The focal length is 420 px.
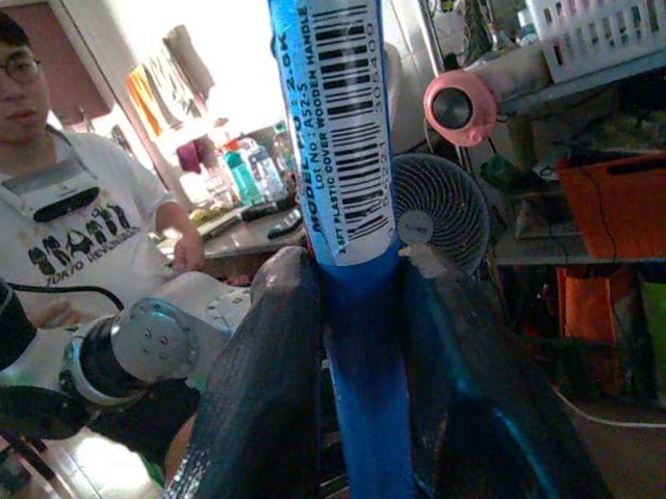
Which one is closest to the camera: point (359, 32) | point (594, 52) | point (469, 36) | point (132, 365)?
point (359, 32)

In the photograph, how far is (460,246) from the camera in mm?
782

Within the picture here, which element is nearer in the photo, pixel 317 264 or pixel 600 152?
pixel 317 264

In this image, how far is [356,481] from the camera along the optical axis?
112 mm

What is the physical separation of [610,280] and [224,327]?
902mm

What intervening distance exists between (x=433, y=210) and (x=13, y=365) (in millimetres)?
657

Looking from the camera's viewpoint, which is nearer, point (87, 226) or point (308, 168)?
point (308, 168)

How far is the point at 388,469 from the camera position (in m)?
0.106

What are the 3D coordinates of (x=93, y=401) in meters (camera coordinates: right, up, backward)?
(-0.172, -0.113, -0.298)

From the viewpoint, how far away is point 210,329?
26.0 centimetres

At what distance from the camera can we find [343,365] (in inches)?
3.73

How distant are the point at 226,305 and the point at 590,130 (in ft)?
3.131

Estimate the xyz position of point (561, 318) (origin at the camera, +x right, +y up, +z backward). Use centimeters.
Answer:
(54.5, -17.7, -99.4)

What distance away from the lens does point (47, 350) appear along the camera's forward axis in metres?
0.302

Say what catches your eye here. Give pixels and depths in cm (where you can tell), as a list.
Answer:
- person (62,230): 85.9 cm
- desk (245,237)
- round fan (442,208): 77.7 cm
- barcode label (346,125): 6.9 cm

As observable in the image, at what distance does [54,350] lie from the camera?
0.303 meters

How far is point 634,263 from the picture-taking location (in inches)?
35.35

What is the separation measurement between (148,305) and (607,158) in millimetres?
908
